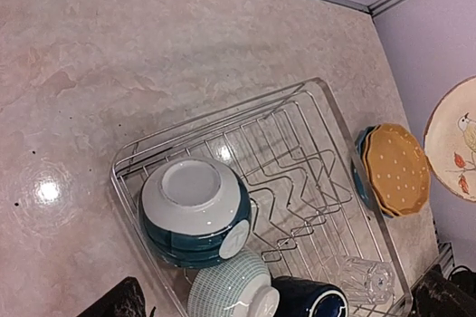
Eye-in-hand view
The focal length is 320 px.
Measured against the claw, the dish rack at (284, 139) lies right.
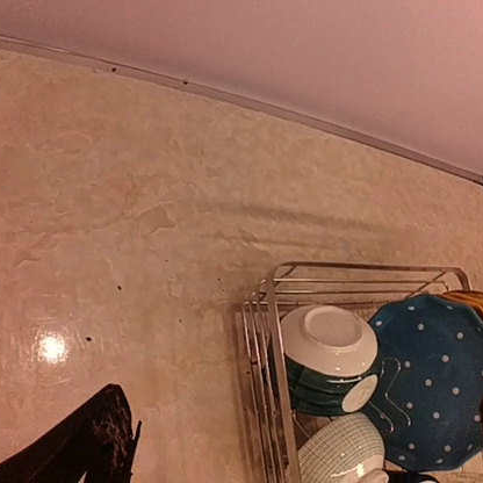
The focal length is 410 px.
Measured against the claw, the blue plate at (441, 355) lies right.
